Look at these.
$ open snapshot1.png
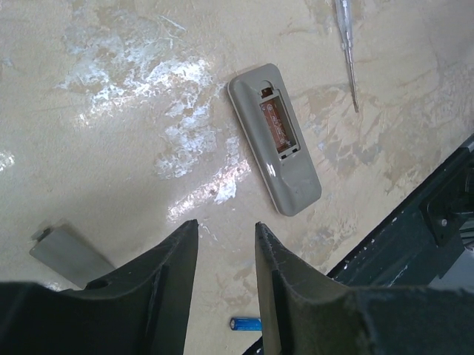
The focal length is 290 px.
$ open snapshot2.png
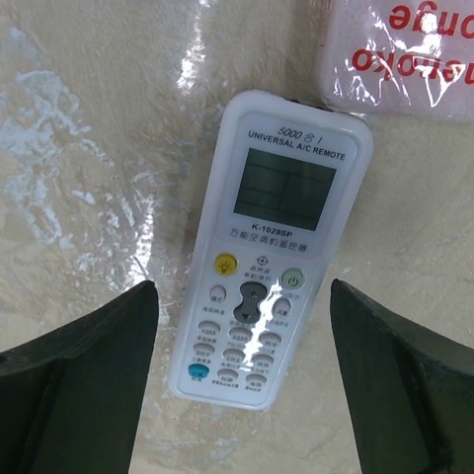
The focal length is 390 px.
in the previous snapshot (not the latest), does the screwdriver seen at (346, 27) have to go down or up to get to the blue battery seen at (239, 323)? down
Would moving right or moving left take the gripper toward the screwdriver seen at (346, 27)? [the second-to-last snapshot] right
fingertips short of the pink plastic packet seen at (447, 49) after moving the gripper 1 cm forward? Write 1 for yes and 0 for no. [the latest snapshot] 1
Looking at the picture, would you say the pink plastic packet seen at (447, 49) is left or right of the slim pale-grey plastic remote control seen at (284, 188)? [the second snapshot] right
